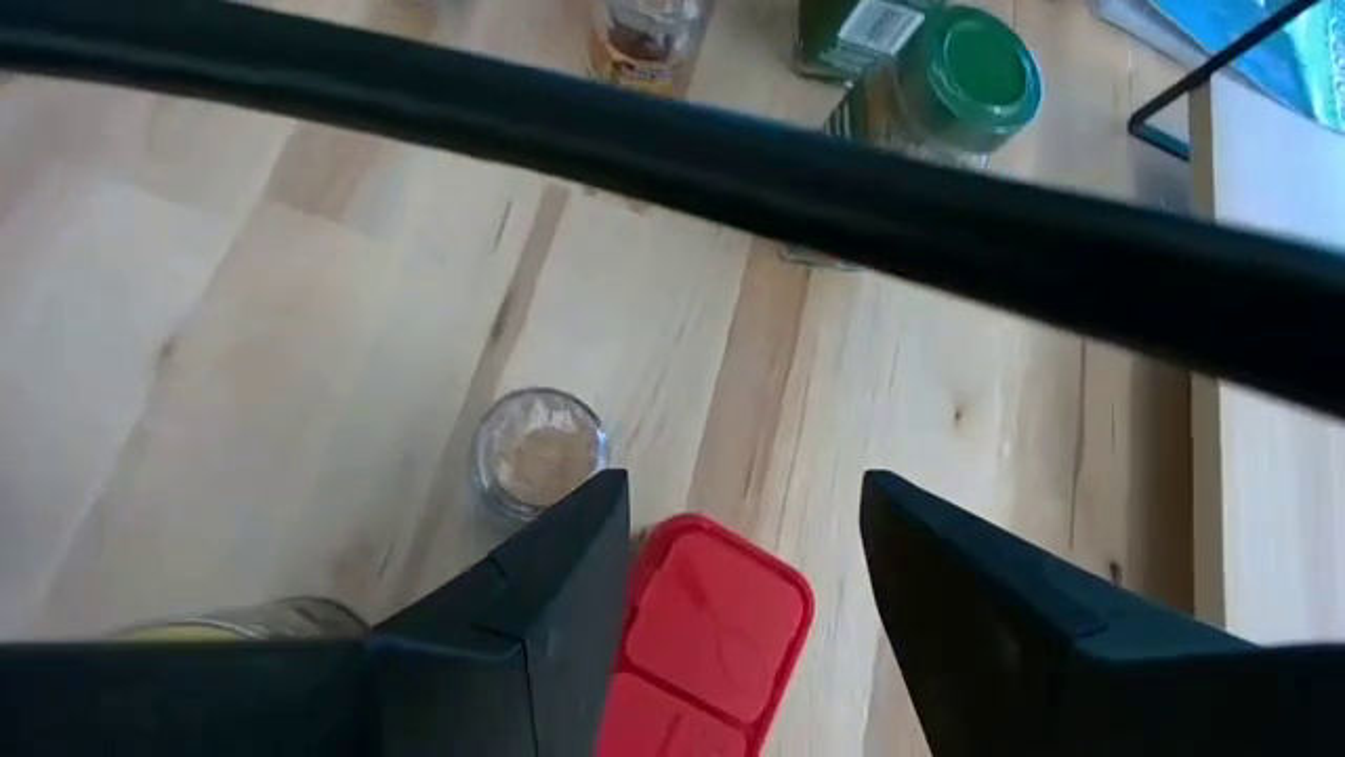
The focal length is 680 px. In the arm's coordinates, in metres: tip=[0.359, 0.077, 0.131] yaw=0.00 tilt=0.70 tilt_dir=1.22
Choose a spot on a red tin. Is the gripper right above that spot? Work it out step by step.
Red tin: pixel (700, 633)
Where the gripper would land: (752, 497)
Error right in the image ≈ 0.011 m (measured parallel to the ground, though from here the point appears left of the landing spot)
Error up in the image ≈ -0.025 m
Image right, in the arm's axes = (cos(yaw), sin(yaw)) = (cos(0.00), sin(0.00)) = (1.000, 0.000)
Image up, in the arm's axes = (-sin(yaw), cos(yaw)) = (0.000, 1.000)
Move = error right * image right + error up * image up = 0.011 * (1.000, 0.000) + (-0.025) * (0.000, 1.000) = (0.011, -0.025) m
New position = tip + move = (0.359, 0.077) + (0.011, -0.025) = (0.370, 0.052) m
Length of the move = sqrt(0.011^2 + (-0.025)^2) = 0.027 m
Lined up (within 0.02 m)? 0.027 >= 0.02, so no
